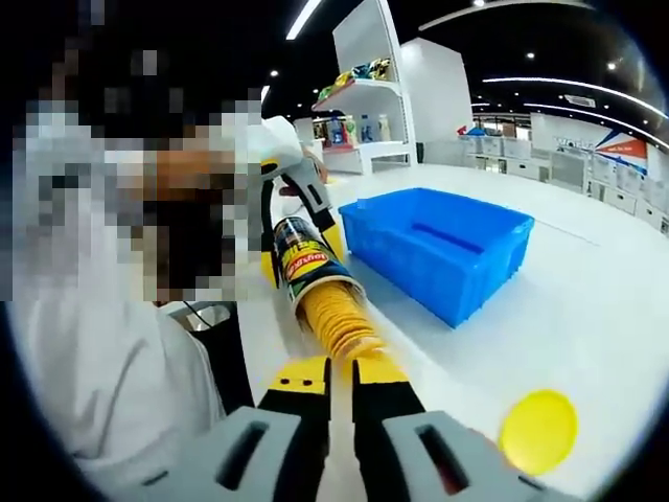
**Question:** Give me the range from the camera to the can located at column 301, row 267. Give it in cm.
**Answer:** approx. 20.0 cm

**Question:** What margin of depth does the surface at column 362, row 115 have over the surface at column 205, row 385? Give it in cm.
**Answer:** approx. 112.4 cm

**Question:** Find the depth of the surface at column 397, row 98. Give it in cm.
**Answer:** approx. 103.5 cm

